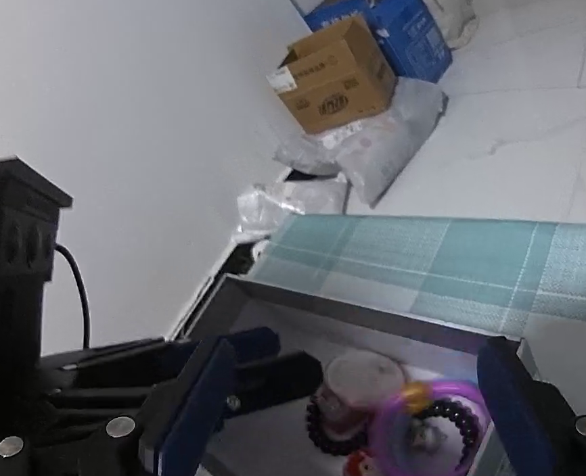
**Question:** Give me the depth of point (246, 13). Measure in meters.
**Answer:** Approx. 1.067 meters

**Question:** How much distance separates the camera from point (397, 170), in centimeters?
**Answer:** Approx. 100.5 centimeters

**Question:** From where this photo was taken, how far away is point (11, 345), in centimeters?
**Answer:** Approx. 12.5 centimeters

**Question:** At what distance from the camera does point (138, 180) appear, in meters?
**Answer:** Approx. 0.962 meters

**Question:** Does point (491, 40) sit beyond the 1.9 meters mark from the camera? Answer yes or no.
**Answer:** No

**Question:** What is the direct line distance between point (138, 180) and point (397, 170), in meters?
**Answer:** Approx. 0.639 meters

